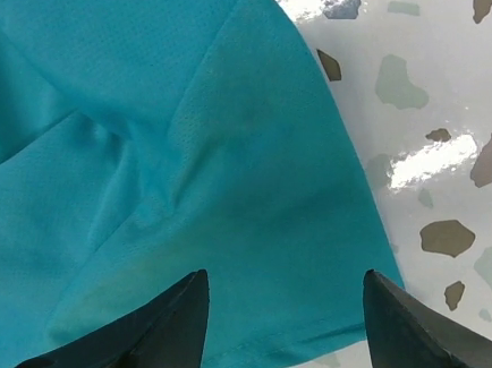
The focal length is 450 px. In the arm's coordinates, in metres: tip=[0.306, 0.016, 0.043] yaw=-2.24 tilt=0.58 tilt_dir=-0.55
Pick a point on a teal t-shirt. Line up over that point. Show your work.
Teal t-shirt: at (143, 179)
Going straight down, the gripper lands at: (290, 256)
Error right in the image ~ -0.054 m
Error up in the image ~ 0.031 m
Image right, in the arm's axes = (cos(yaw), sin(yaw)) = (cos(-2.24), sin(-2.24)) = (-0.620, -0.784)
Image up, in the arm's axes = (-sin(yaw), cos(yaw)) = (0.784, -0.620)
Move = error right * image right + error up * image up = -0.054 * (-0.620, -0.784) + 0.031 * (0.784, -0.620) = (0.058, 0.023) m
Goal = tip + move = (0.306, 0.016) + (0.058, 0.023) = (0.364, 0.039) m
Length of the move = sqrt(0.058**2 + 0.023**2) = 0.062 m
Already lined up (within 0.02 m)? 0.062 >= 0.02, so no
